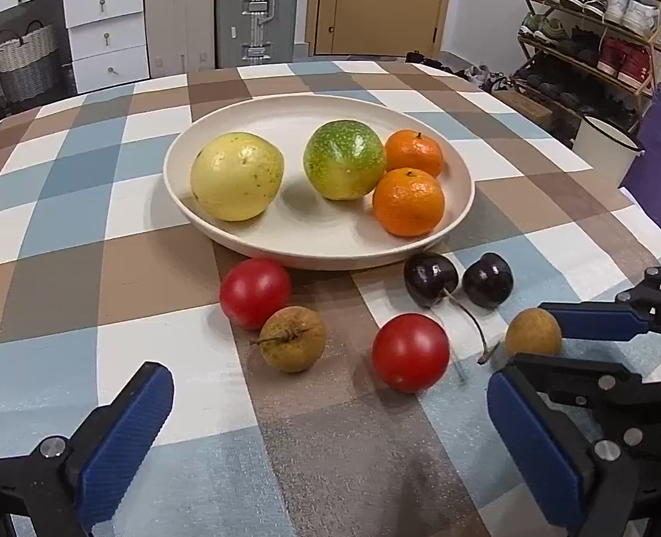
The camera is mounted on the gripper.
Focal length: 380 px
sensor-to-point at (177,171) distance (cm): 25
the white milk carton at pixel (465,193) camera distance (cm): no white milk carton in this image
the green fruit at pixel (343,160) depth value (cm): 23
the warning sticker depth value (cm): warning sticker not found
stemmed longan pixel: (292,339)
